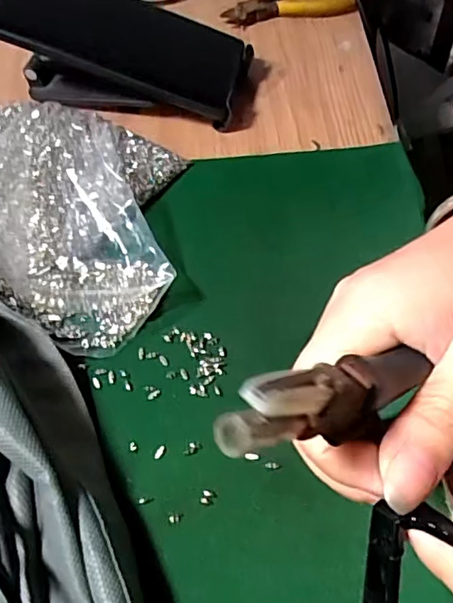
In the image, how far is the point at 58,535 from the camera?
0.234 metres

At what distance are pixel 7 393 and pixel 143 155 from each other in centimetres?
18.1

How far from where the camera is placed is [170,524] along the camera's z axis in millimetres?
261

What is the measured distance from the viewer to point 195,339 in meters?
0.308

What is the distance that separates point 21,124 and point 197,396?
0.204 meters

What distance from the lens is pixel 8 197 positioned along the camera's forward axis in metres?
0.341

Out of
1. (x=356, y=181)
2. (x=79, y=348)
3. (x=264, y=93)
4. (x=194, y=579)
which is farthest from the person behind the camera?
(x=264, y=93)

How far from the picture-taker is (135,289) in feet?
1.057

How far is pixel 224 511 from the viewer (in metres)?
0.262

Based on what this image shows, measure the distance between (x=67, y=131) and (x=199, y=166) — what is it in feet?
0.278

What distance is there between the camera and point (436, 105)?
832mm

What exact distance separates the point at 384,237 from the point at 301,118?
0.371 ft

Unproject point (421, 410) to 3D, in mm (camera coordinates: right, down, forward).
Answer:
(55, 30, 156)

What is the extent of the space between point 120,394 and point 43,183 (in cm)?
13.8

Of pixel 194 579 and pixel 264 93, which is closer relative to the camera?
pixel 194 579

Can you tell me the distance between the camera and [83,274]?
1.074 feet

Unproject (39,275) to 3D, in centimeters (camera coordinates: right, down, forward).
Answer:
(-10.6, -1.5, 32.8)

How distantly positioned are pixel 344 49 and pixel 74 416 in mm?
342

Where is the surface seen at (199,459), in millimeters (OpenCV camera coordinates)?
(-12, 77, 275)

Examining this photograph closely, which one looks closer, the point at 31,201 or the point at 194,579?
the point at 194,579

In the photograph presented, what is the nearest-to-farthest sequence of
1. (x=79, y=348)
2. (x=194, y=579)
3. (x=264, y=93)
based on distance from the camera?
1. (x=194, y=579)
2. (x=79, y=348)
3. (x=264, y=93)

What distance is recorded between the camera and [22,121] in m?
0.357

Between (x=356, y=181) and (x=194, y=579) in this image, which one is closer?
(x=194, y=579)
